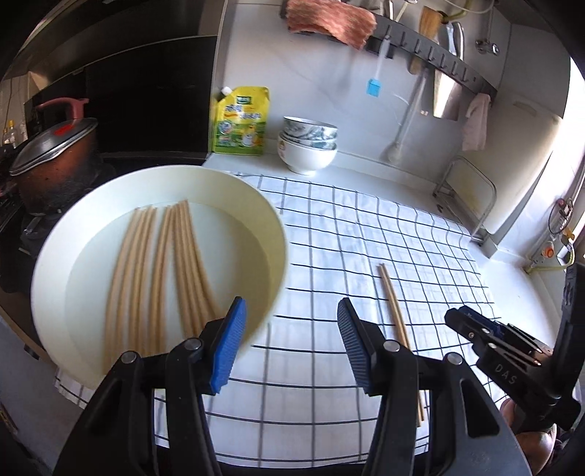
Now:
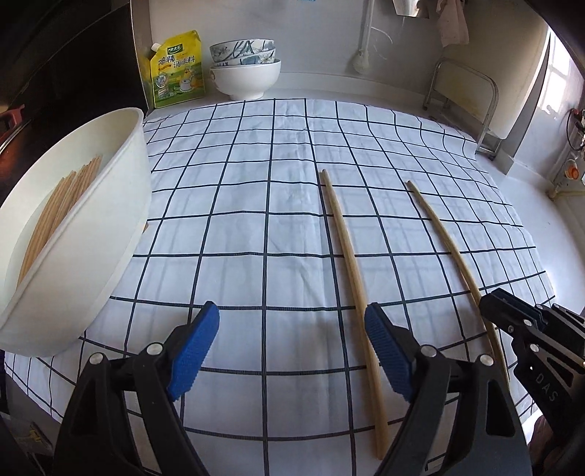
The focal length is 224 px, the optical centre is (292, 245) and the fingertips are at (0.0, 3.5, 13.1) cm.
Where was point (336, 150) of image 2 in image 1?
[379, 246]
